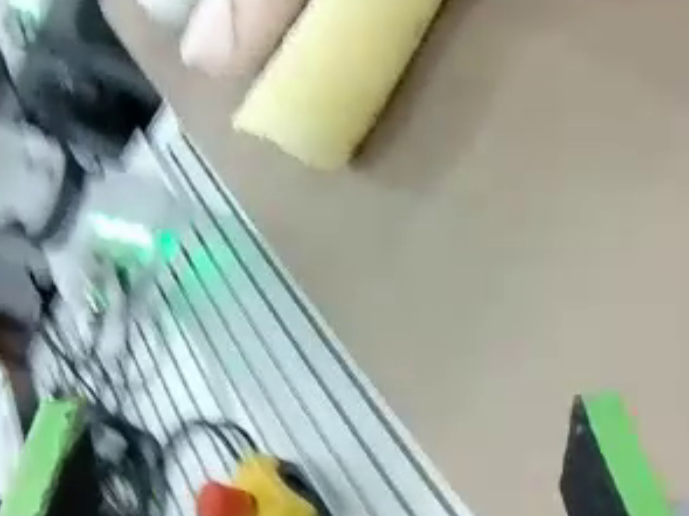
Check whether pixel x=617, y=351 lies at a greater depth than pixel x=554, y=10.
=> no
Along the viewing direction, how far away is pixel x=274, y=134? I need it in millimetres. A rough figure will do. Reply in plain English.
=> That's 541 mm.
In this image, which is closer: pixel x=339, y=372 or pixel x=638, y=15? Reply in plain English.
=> Closer: pixel x=638, y=15
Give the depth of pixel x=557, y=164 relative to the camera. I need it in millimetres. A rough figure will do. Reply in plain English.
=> Pixel x=557, y=164 sits about 450 mm away.
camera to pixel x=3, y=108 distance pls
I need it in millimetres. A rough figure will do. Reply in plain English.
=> It's roughly 1998 mm from the lens.
